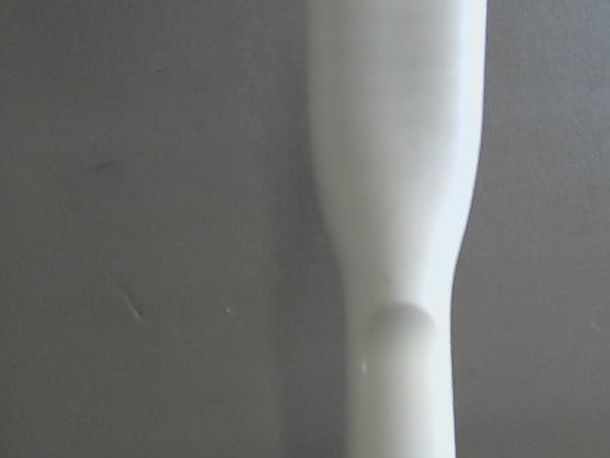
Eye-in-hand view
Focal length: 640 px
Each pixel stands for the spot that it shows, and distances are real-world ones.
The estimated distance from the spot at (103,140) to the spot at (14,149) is 4.0 centimeters.
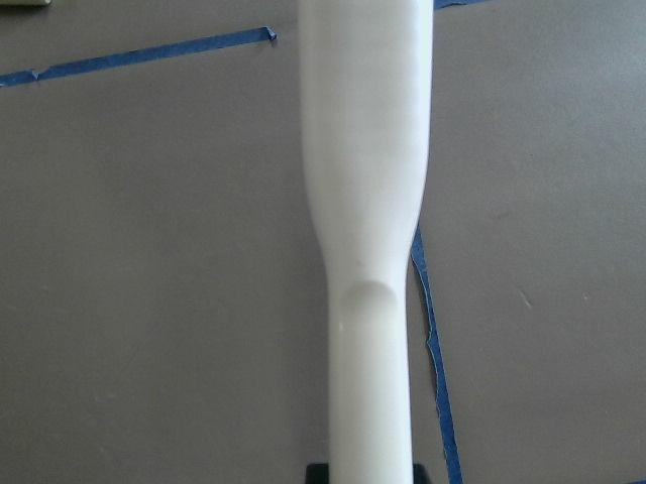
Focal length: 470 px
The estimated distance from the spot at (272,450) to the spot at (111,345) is 15.0 centimeters.
